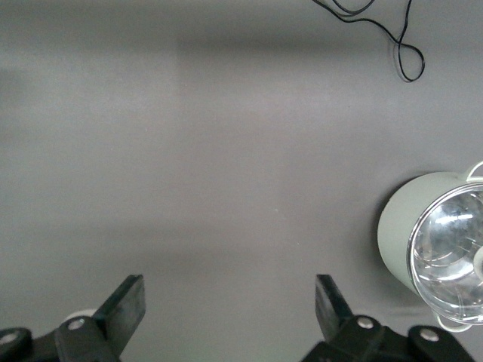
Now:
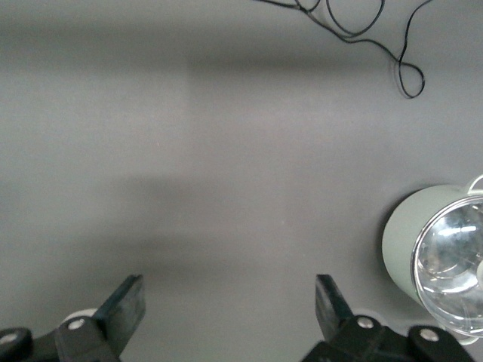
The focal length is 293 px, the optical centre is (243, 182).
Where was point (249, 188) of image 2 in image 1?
[242, 175]
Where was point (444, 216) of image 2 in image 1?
[442, 204]
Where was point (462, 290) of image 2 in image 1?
[457, 278]
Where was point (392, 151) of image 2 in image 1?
[389, 137]
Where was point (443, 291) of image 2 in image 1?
[438, 279]
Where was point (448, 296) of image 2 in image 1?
[443, 284]
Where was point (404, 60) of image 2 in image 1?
[403, 41]
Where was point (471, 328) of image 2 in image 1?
[464, 315]
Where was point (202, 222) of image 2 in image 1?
[194, 210]
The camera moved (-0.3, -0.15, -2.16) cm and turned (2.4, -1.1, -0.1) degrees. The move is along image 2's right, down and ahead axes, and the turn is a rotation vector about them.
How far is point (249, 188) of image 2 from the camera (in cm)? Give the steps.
Same point in image 1: (242, 175)
Lens distortion: small
With the camera's turn undone = (242, 175) rotated by (-2.4, 1.1, 0.1) degrees = (248, 187)
Parallax in x = 248 - 249 = -1 px, too small to triangulate
Depth ≈ 61.6 cm
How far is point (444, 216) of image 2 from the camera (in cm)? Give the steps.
Same point in image 1: (442, 204)
Lens distortion: small
With the camera's turn undone = (442, 204) rotated by (-2.4, 1.1, 0.1) degrees = (451, 217)
Parallax in x = 451 - 444 = 7 px, too small to triangulate
Depth ≈ 53.7 cm
